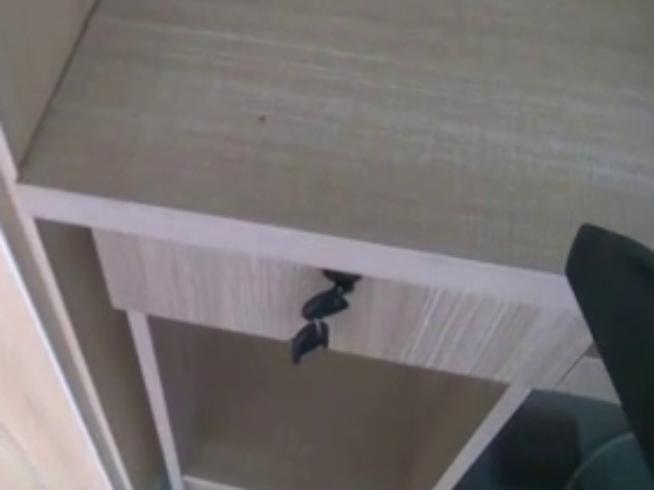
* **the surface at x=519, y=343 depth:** 48.4 cm
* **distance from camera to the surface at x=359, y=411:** 98.5 cm
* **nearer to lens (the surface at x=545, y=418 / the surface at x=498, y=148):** the surface at x=498, y=148
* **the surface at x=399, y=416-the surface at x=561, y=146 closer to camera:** the surface at x=561, y=146
